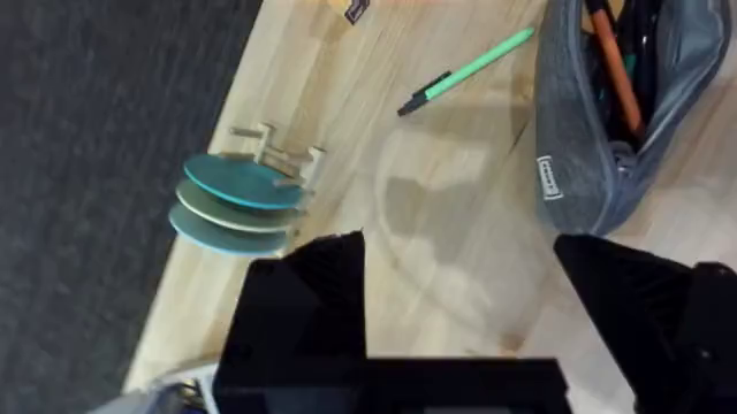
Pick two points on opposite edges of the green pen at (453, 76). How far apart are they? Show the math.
Physical size ≈ 14.5 cm
Edge pixels: (397, 111), (532, 28)
Size in pixels = sqrt((532 - 397)^2 + (111 - 28)^2) = 158 px
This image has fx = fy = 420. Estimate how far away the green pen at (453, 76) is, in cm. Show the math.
Depth = focal length * physical size / size in pixels = 420 * 14.5 / 158 = 38.5 cm
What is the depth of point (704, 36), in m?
0.294
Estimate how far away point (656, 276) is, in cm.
16.8
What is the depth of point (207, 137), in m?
1.529
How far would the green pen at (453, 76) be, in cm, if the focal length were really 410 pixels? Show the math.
Depth = focal length * physical size / size in pixels = 410 * 14.5 / 158 = 37.6 cm
